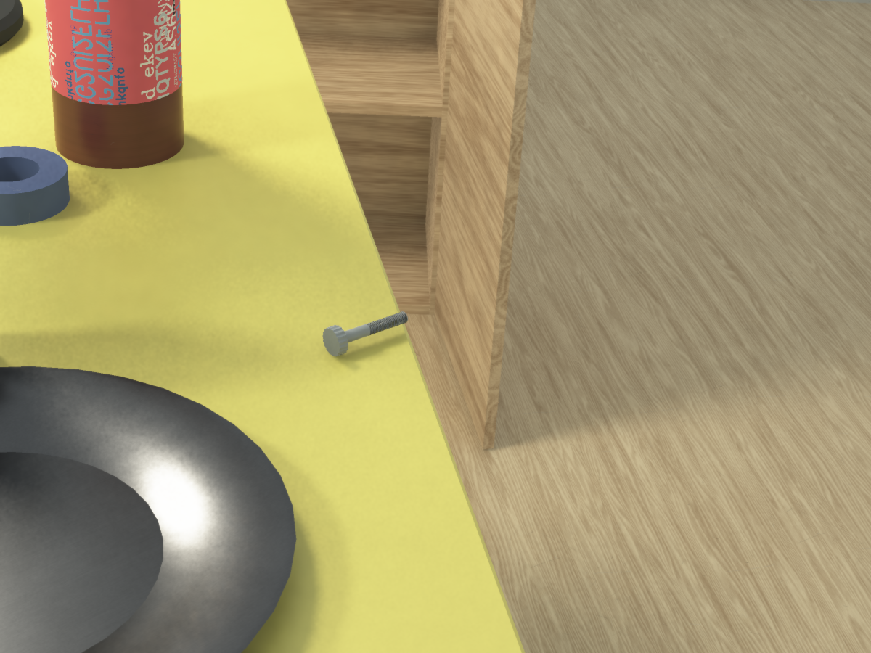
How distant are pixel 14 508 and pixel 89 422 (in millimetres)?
57

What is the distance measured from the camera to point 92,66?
0.863 metres

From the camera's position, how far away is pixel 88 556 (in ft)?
1.938

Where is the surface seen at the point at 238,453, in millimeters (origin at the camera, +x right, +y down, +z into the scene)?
(-82, 53, 638)

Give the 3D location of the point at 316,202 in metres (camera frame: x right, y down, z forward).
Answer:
(-0.067, -0.071, 0.873)

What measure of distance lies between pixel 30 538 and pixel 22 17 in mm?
575

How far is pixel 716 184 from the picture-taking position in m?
2.655

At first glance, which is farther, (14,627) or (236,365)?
(236,365)

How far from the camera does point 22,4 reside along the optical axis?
44.19 inches

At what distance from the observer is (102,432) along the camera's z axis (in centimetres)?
65.2

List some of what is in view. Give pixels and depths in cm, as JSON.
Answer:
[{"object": "bolt", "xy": [342, 338], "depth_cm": 72.5}]

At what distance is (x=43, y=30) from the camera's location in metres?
1.081

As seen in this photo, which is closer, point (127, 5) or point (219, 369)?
point (219, 369)

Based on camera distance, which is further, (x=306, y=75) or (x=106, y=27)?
(x=306, y=75)

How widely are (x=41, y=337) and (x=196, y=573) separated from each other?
0.203m

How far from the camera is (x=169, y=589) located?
1.880ft

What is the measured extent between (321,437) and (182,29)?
514mm

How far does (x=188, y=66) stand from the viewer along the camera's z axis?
3.405ft
